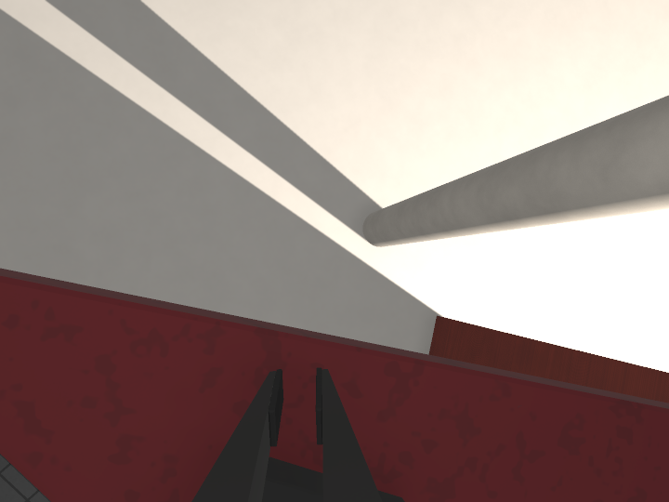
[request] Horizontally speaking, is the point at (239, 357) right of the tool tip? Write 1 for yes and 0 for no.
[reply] 0
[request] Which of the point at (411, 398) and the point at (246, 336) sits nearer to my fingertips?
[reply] the point at (246, 336)
